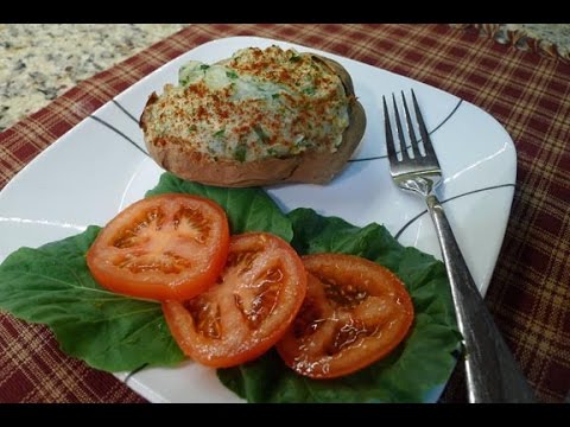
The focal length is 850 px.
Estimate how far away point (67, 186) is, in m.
0.444
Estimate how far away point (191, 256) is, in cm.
38.6
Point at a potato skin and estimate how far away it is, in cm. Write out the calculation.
Position in the image: (268, 165)
Edge pixels: (157, 163), (361, 136)
Span in pixels = √((361 - 157)² + (163 - 136)²) = 206 px
True span ≈ 10.6 cm
Depth = focal length × true span / span in pixels = 850 × 10.6 / 206 = 43.7 cm
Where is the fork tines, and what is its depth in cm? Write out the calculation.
Position in the image: (410, 132)
Edge pixels: (392, 94), (418, 159)
Span in pixels = √((418 - 392)² + (159 - 94)²) = 70 px
True span ≈ 3.8 cm
Depth = focal length × true span / span in pixels = 850 × 3.8 / 70 = 46.1 cm
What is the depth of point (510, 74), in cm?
56.6
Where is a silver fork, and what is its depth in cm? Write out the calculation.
Position in the image: (466, 294)
Edge pixels: (392, 95), (506, 401)
Span in pixels = √((506 - 392)² + (401 - 95)²) = 327 px
True span ≈ 13.8 cm
Depth = focal length × true span / span in pixels = 850 × 13.8 / 327 = 35.9 cm
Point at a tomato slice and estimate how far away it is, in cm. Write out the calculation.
Position in the image: (241, 304)
Edge pixels: (189, 356), (295, 252)
Span in pixels = √((295 - 189)² + (356 - 252)²) = 148 px
True span ≈ 6.5 cm
Depth = focal length × true span / span in pixels = 850 × 6.5 / 148 = 37.3 cm
